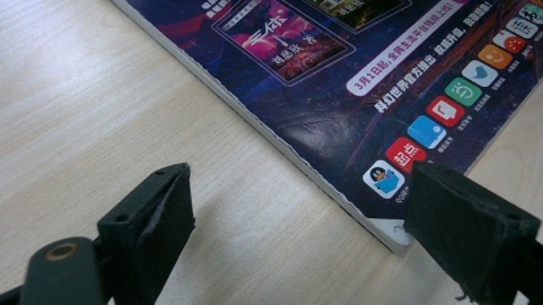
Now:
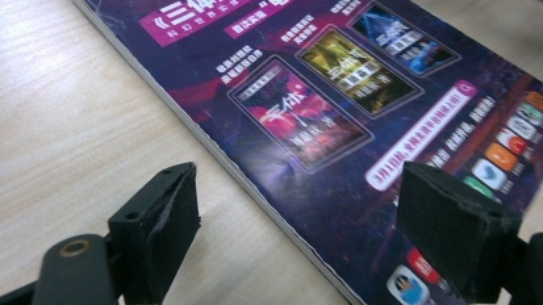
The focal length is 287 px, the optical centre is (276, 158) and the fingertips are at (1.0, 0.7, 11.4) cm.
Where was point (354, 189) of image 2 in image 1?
[333, 97]
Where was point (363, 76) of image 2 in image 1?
out of view
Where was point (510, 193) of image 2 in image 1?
[501, 89]
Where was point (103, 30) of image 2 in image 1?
out of view
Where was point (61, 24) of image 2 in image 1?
out of view
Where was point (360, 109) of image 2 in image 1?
[343, 26]
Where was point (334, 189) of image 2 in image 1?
[313, 98]
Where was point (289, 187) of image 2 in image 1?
[268, 97]
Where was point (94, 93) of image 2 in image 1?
[94, 39]
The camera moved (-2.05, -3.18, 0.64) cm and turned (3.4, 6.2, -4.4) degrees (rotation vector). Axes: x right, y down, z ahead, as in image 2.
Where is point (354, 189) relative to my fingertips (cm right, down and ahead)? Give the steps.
Match in image 1: (333, 97)
Lens distortion: small
With the camera's turn undone = (333, 97) rotated by (-3.4, -6.2, 4.4) degrees = (305, 119)
Parallax in y = 119 - 189 = -70 px
Pixels from centre = 119 - 158 = -39 px
Depth = (focal length * move down - pixels from centre * move ahead) / parallax = (287 * (-3.18) - (-39) * 0.64) / (-70) = (-912.66 - (-24.96)) / (-70) = -887.7 / (-70) = 12.7 cm
Right of the camera = (x - centre x) * depth / focal length = (354 - 276) * 12.7 / 287 = 3.5 cm
Down from the camera = (y - centre y) * depth / focal length = (189 - 158) * 12.7 / 287 = 1.4 cm
From the fingertips = (right, down, depth) - fingertips = (3.5, 1.4, 12.7) - (1.0, 0.7, 11.4) = (2.5, 0.7, 1.3) cm
Would closing now pinch that exact spot? maybe
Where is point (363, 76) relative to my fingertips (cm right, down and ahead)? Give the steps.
Match in image 1: out of view, so can't triangulate
Depth: about 15.9 cm
Right of the camera = (x - centre x) * depth / focal length = (363 - 276) * 15.9 / 287 = 4.8 cm
Down from the camera = (y - centre y) * depth / focal length = (76 - 158) * 15.9 / 287 = -4.5 cm
From the fingertips = (right, down, depth) - fingertips = (4.8, -4.5, 15.9) - (1.0, 0.7, 11.4) = (3.8, -5.2, 4.5) cm
Would closing now pinch that exact spot? no
